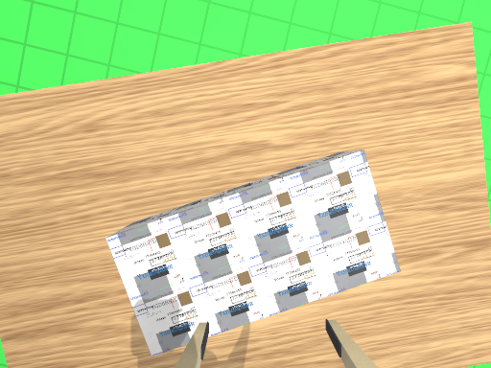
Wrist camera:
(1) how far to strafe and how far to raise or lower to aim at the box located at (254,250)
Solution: 3 millimetres left; 5 millimetres up
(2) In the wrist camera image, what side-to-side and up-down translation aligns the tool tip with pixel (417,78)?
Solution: 187 millimetres right; 184 millimetres up
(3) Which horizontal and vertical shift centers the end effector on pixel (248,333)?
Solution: 7 millimetres left; 119 millimetres down
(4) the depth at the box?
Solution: 250 millimetres
